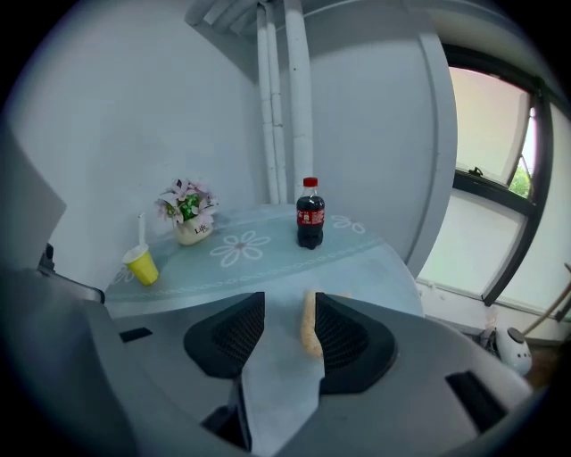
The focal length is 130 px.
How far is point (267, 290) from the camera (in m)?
0.218
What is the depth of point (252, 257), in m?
0.301
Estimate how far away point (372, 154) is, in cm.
50.8
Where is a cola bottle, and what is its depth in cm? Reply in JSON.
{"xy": [310, 203], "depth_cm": 26.8}
